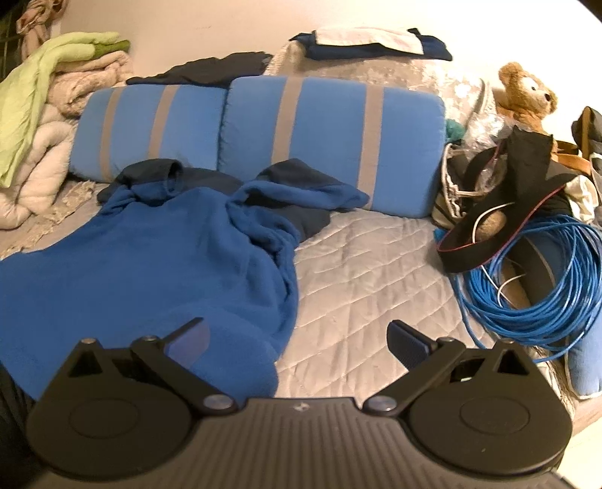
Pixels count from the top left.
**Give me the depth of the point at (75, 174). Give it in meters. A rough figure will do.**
That's 0.71 meters.

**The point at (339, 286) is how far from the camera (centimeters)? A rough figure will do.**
I'd say 44 centimeters.

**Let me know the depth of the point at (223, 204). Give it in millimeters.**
It's roughly 517 millimeters from the lens.

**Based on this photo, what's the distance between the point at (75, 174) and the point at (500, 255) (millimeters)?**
~1226 millimeters

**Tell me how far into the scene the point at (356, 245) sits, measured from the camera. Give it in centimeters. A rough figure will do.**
It's roughly 54 centimeters from the lens.

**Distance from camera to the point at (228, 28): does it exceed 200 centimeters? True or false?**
false

